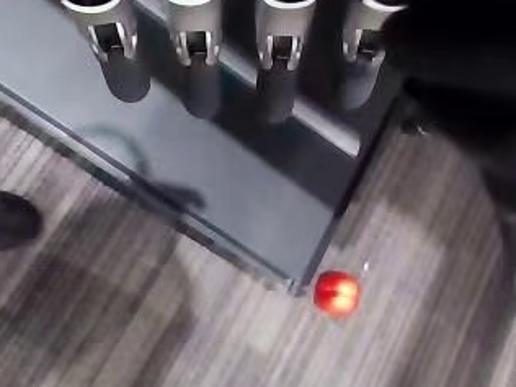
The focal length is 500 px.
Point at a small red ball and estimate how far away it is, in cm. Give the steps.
Location: (338, 291)
Opposite edges: (312, 294), (361, 294)
Size in the image = 361 − 312 = 49 px
True size ≈ 6.4 cm
Depth = focal length × true size / size in the image = 500 × 6.4 / 49 = 65.3 cm
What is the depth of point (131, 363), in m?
0.59
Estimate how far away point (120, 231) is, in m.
0.60
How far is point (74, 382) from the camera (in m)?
0.57
